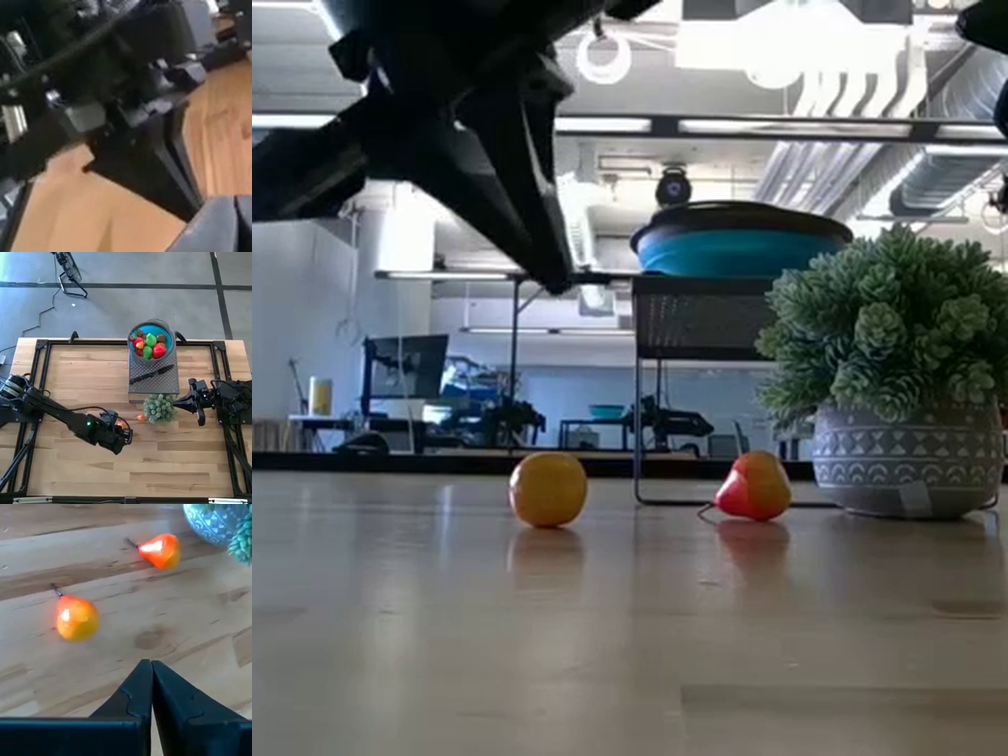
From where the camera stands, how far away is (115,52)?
0.329 meters

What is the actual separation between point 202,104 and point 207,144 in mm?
91

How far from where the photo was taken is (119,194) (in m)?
0.589

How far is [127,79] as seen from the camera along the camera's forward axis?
33.0 cm

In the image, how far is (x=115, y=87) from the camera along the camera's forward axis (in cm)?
32.5

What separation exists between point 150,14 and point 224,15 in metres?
0.546

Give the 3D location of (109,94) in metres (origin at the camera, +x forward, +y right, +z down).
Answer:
(0.324, -0.009, -0.019)

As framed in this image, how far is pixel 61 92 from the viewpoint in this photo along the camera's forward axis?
0.323m

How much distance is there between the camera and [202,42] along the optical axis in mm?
332

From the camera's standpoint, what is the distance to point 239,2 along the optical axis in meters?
0.769

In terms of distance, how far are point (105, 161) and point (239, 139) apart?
0.834 ft

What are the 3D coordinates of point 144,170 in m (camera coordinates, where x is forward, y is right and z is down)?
(0.344, 0.013, 0.028)

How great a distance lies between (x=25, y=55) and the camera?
1.117 ft

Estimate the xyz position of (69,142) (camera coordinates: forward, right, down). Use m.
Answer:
(0.274, -0.027, 0.008)

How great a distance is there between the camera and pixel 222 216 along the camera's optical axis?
91 millimetres
